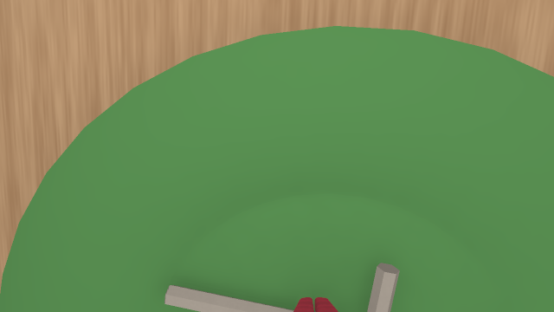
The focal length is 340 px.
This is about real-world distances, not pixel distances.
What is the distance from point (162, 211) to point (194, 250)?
0.052ft

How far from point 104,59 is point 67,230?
0.160 ft

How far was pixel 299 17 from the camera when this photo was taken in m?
0.09

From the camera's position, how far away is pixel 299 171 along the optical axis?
0.09 m

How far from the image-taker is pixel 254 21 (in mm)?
93

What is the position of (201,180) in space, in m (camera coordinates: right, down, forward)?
(-0.020, 0.007, 0.091)

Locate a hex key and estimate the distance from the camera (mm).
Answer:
(241, 305), 97 mm

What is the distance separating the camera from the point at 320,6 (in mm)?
90

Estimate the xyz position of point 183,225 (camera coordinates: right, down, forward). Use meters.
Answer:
(-0.026, 0.020, 0.097)

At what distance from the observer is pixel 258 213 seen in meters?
0.10

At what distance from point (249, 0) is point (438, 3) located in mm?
48

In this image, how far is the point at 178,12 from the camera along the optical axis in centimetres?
9.5

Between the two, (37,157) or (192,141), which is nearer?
(192,141)

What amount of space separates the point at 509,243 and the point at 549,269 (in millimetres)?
11

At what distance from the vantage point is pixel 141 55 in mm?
98

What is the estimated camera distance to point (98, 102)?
0.333 ft
